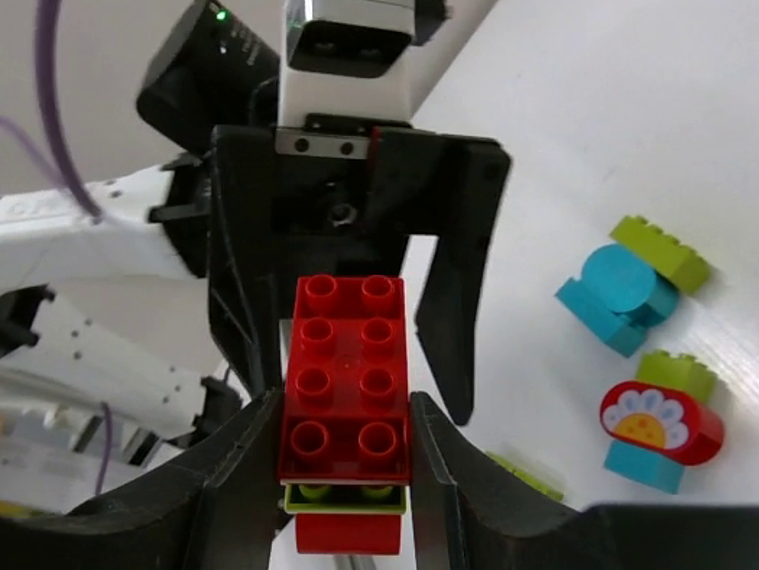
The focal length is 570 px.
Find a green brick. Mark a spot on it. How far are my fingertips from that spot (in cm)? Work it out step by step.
Where the fingertips would meet: at (346, 401), depth ≈ 14.9 cm
Green brick: at (678, 264), depth ≈ 35.8 cm
Ahead = object depth - fingertip depth = 35.8 - 14.9 = 20.9 cm
Right of the fingertips ≈ 20.3 cm
Down from the fingertips ≈ -6.0 cm
Distance = √(ahead² + right² + down²) = √(20.9² + 20.3² + (-6.0)²) = 29.7 cm
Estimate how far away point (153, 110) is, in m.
0.290
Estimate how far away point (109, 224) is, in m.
0.350
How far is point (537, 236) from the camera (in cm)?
50.9
